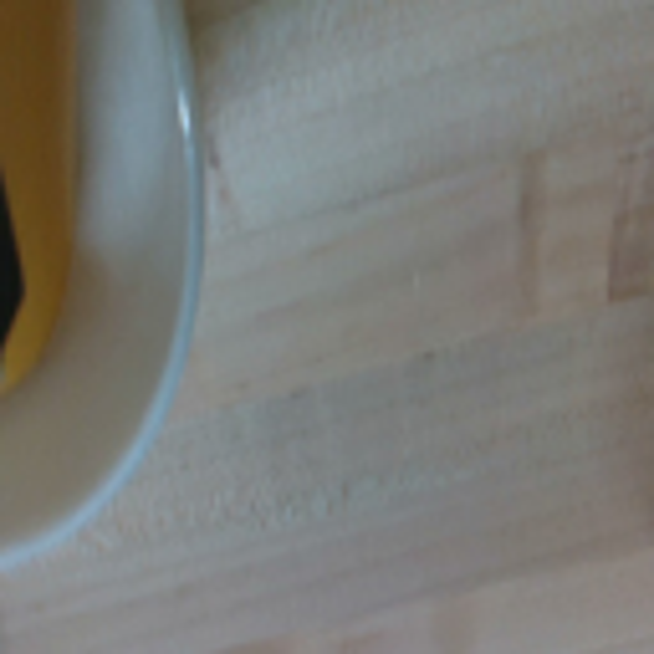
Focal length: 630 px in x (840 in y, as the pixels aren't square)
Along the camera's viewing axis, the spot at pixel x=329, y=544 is 18.6 cm out.
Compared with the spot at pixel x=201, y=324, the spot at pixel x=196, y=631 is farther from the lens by 4.6 cm.
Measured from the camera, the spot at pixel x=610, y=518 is 18.6 cm away.
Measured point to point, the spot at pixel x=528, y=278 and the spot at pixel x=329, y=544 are 8.2 cm apart.
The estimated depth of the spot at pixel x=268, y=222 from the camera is 14.2 cm.
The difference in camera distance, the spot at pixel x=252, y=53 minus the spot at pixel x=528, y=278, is -2.4 cm.
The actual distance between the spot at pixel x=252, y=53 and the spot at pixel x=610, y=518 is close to 14.1 cm.
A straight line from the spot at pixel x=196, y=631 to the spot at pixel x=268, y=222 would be 10.9 cm long.
